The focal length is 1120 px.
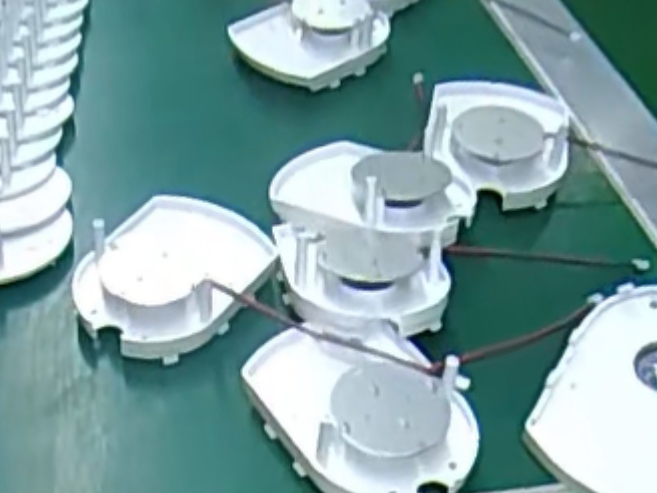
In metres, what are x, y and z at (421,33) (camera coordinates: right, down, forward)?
(0.047, -0.109, 0.584)

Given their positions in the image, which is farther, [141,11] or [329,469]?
[141,11]

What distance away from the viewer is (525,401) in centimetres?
39.9

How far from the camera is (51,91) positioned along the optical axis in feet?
1.73

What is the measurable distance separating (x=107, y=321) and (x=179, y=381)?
0.115ft

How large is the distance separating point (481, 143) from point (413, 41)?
0.11 m

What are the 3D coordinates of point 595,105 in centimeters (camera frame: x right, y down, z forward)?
(13.5, -7.3, 59.9)

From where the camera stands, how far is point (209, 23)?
1.897ft

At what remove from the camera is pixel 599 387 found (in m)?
0.40

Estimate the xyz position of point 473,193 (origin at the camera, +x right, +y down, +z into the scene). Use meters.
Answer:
(0.058, -0.022, 0.472)

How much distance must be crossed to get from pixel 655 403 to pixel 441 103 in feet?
0.59

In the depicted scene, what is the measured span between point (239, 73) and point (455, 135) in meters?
0.12

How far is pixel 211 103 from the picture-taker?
54.1 cm

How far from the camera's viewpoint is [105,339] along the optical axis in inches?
16.46

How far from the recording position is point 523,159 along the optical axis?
491 mm

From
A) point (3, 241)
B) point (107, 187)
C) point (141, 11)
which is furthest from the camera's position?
point (141, 11)

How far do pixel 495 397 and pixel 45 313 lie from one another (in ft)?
0.57

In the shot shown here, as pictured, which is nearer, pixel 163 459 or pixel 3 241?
pixel 163 459

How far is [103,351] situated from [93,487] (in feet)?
0.20

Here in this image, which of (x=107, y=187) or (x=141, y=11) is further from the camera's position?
(x=141, y=11)

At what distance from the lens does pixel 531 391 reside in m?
0.40

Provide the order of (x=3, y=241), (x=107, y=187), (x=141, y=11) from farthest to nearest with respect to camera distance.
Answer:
(x=141, y=11)
(x=107, y=187)
(x=3, y=241)

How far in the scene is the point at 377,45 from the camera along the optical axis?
22.22 inches
